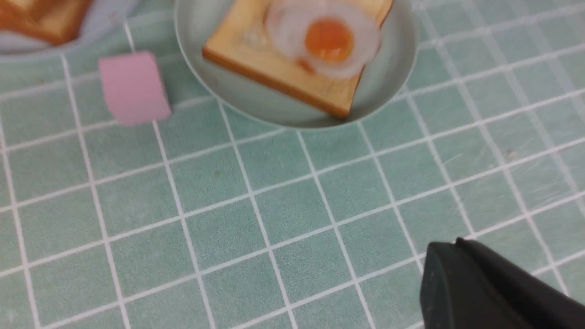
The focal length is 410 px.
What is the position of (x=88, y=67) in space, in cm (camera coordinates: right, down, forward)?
(-14.9, -7.3, 29.9)

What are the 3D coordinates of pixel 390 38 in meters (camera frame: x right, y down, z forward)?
(0.077, -0.106, 0.335)

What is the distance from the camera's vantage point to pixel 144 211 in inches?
10.66

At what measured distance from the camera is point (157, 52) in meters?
0.311

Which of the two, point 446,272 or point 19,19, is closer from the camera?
point 446,272

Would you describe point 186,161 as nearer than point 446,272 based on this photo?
No

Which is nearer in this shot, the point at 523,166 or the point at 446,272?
the point at 446,272

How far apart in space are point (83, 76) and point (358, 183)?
0.211m

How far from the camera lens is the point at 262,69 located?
0.293 m

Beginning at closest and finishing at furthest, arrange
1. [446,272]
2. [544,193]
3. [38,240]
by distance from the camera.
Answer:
[446,272]
[38,240]
[544,193]

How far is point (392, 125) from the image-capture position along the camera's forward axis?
316mm

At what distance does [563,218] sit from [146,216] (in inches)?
11.80

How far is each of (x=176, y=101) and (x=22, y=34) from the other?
0.112 m

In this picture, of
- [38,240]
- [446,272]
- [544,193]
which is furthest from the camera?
[544,193]

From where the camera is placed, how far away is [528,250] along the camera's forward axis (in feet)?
0.974

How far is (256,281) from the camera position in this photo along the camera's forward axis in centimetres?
26.6

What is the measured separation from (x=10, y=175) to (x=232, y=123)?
14.7 centimetres

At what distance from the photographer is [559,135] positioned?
1.094ft

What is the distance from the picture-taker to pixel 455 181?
0.307m

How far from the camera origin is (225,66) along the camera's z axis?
30.0 cm

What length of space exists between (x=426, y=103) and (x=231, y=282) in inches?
7.89

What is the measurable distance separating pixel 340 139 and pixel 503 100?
144 mm

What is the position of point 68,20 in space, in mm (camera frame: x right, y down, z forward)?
(-157, -104, 288)
